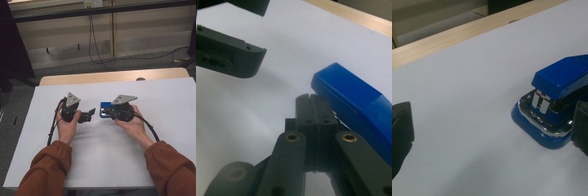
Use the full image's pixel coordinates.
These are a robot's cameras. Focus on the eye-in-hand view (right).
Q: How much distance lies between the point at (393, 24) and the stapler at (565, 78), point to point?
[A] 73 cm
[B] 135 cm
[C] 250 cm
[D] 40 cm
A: [B]
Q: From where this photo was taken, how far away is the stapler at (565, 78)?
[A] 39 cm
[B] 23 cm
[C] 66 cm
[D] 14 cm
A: [D]
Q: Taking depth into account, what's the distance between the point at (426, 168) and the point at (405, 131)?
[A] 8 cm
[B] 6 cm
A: [A]
